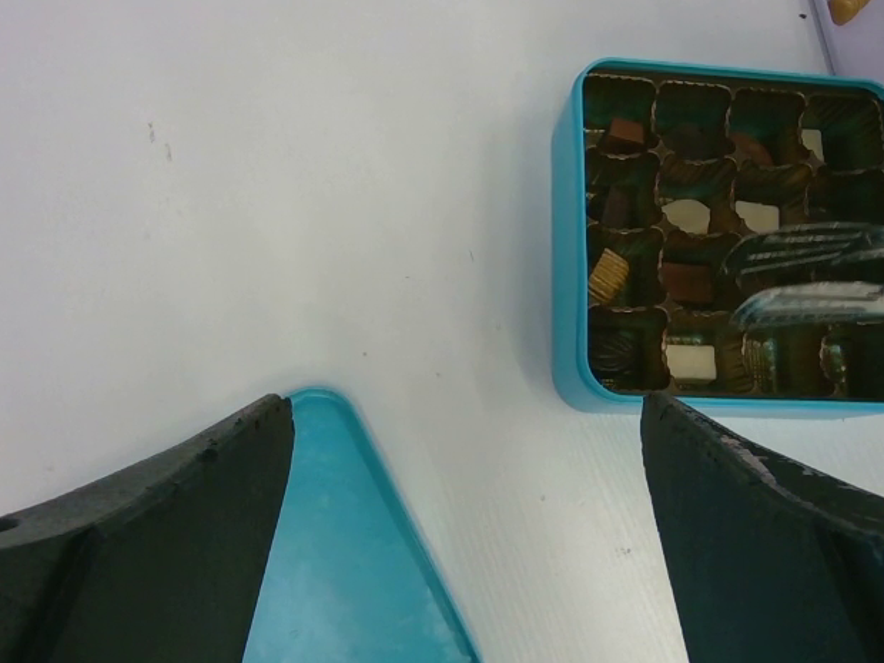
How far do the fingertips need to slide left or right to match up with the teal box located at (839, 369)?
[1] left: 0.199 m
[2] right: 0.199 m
2
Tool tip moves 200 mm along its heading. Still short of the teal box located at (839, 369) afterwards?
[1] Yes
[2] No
2
